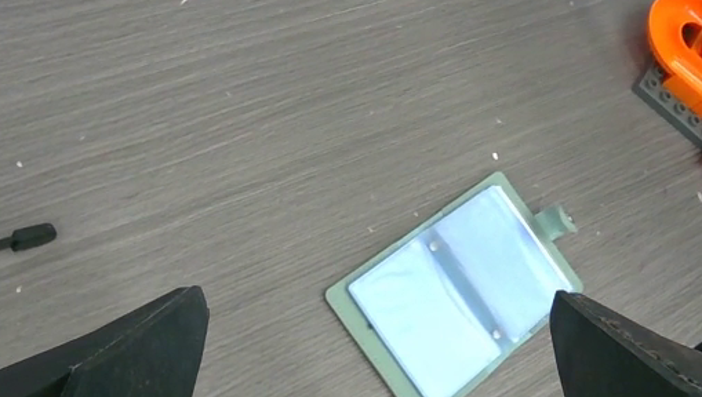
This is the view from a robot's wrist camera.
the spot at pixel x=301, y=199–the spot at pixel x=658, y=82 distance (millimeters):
320
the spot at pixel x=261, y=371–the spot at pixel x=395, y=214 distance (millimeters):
133
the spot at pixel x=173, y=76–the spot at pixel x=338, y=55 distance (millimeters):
113
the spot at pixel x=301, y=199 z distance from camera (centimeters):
39
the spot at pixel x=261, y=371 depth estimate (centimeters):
34
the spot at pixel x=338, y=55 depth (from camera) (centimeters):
43
